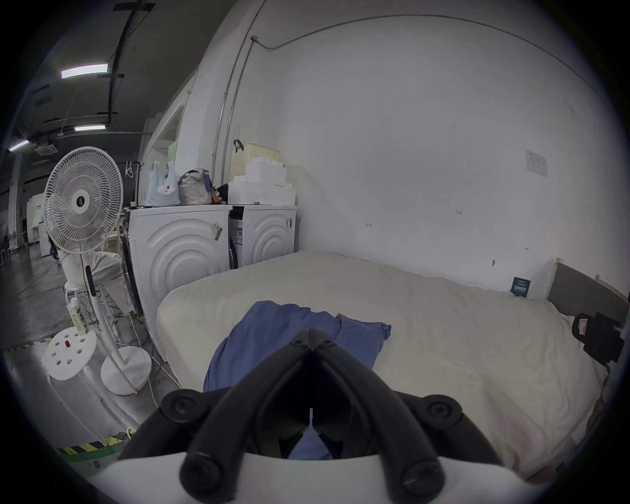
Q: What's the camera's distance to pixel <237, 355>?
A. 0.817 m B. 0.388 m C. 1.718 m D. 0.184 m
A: B
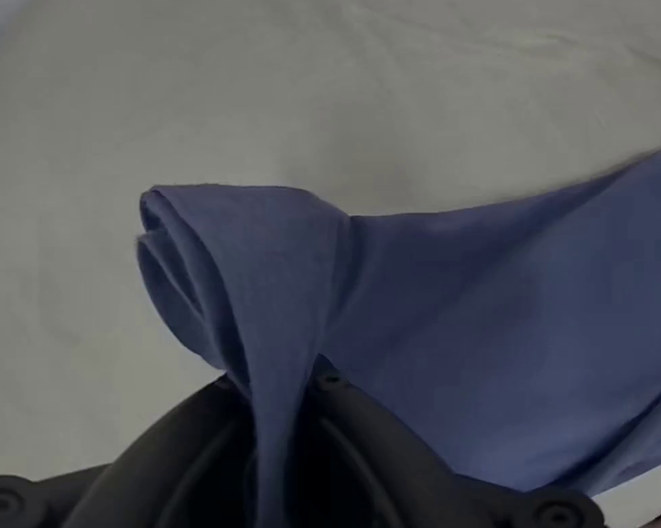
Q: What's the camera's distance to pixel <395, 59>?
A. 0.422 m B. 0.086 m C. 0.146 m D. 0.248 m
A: D
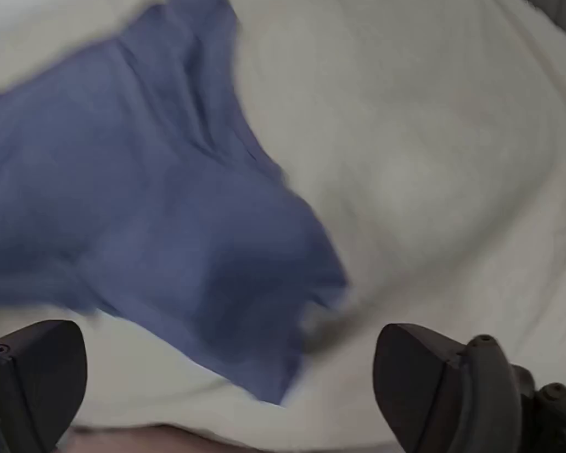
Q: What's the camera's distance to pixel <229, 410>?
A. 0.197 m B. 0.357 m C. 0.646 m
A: A
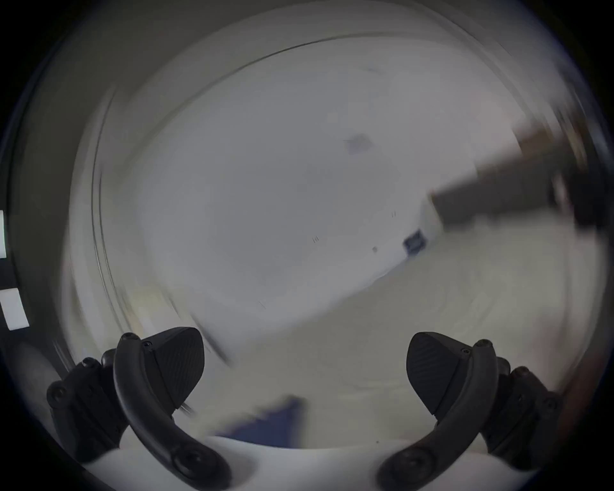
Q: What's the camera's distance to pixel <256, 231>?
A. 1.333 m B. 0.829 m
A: A
